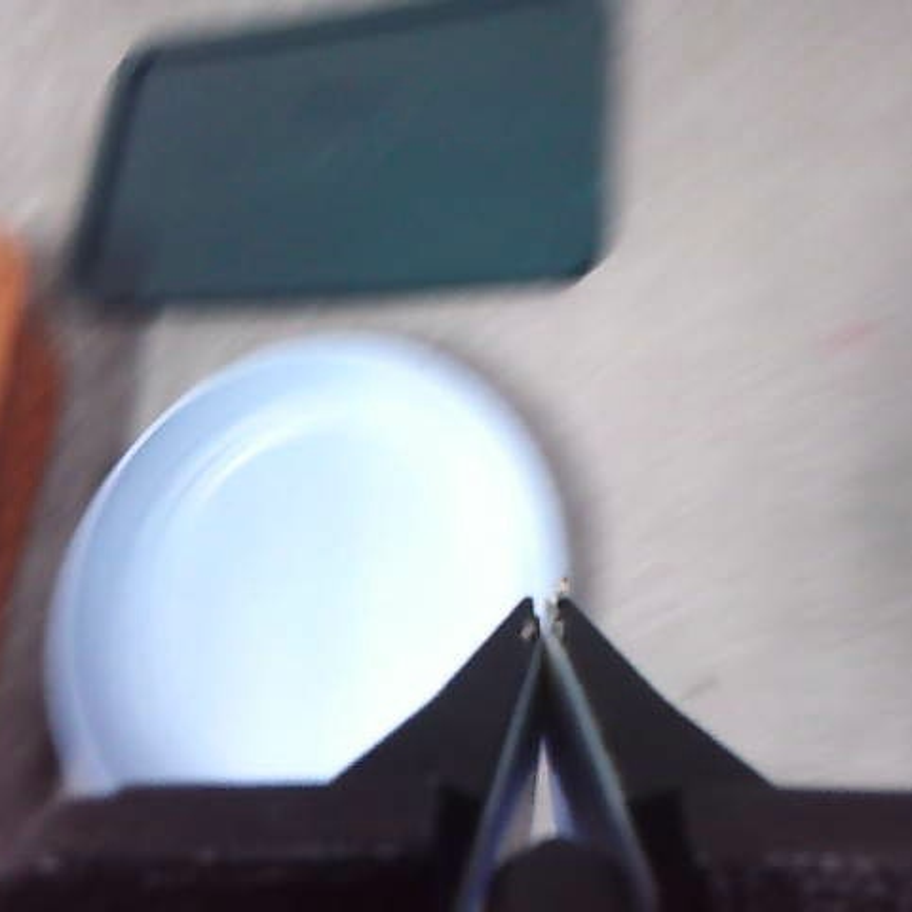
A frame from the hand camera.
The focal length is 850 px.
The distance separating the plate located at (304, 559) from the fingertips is 9.7 inches.
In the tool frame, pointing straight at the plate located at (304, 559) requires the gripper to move down.
